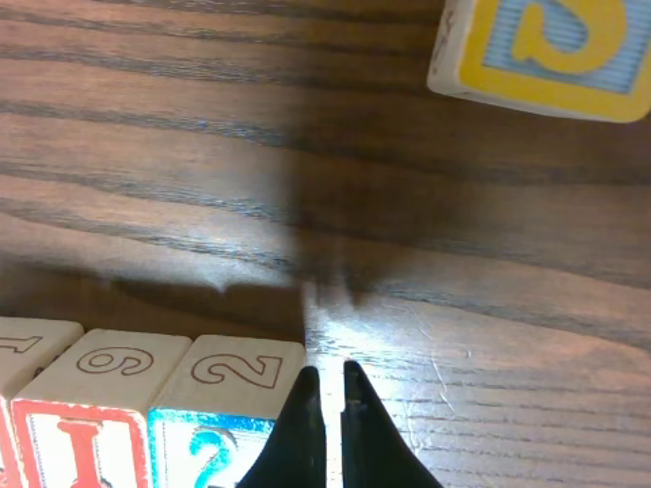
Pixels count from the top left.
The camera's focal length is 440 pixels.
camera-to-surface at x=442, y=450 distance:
12 cm
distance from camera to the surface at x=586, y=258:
10 cm
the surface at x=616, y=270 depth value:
10 cm
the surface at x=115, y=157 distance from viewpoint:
10 cm
